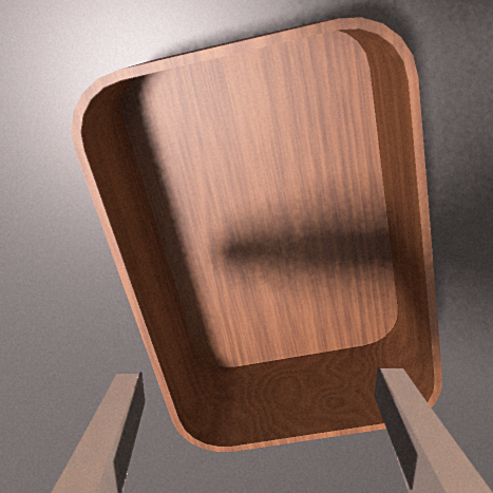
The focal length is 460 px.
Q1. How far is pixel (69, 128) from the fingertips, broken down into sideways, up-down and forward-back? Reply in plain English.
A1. Looks like 8.3 centimeters left, 6.4 centimeters up and 9.4 centimeters forward.

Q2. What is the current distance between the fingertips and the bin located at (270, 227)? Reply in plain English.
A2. Roughly 9.2 centimeters.

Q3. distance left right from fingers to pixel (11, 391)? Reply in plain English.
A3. Looks like 13.8 centimeters left.

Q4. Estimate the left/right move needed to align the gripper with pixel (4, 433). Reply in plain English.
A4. It comes to 14.8 centimeters left.

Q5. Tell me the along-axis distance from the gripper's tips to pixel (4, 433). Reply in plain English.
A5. Pixel (4, 433) is 10.1 centimeters ahead.

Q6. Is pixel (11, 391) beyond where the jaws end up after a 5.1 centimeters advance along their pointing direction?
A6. Yes.

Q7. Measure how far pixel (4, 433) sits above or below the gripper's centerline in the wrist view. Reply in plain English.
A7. 12.0 centimeters down.

